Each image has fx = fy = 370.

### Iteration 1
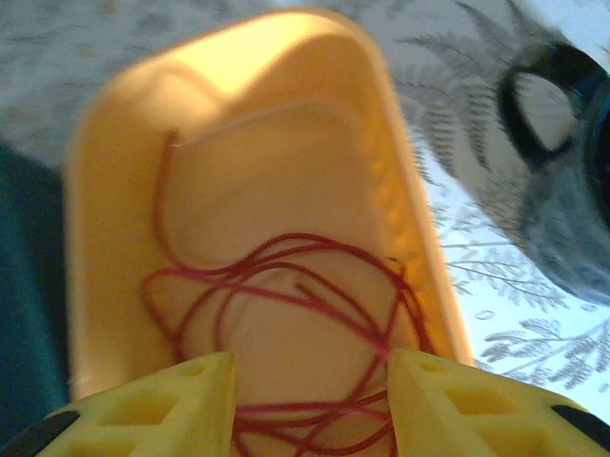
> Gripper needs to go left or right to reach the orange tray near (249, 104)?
Left
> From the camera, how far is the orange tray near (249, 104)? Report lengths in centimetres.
Approximately 23.6 cm
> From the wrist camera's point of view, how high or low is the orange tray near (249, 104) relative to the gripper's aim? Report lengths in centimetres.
4.3 cm up

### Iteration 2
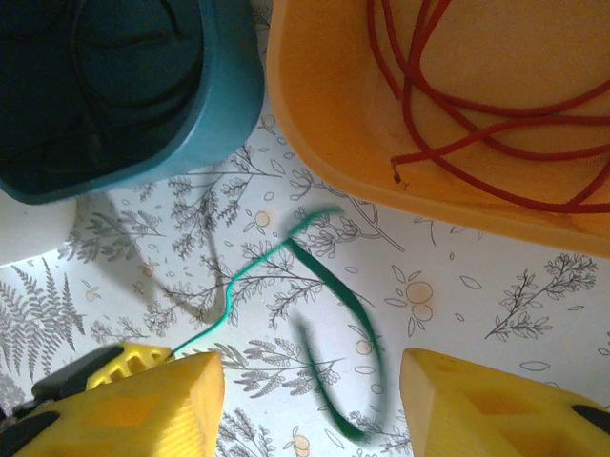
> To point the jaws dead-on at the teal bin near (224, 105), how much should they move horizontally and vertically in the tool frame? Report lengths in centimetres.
3.6 cm left / 5.2 cm up
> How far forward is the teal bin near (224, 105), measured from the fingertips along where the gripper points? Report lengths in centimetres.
Approximately 9.7 cm

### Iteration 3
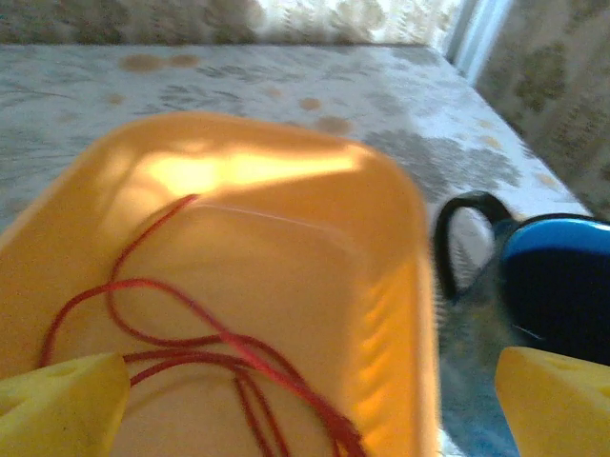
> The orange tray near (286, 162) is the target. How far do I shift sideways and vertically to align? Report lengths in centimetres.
1.2 cm left / 1.7 cm up
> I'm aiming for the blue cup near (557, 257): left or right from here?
Right
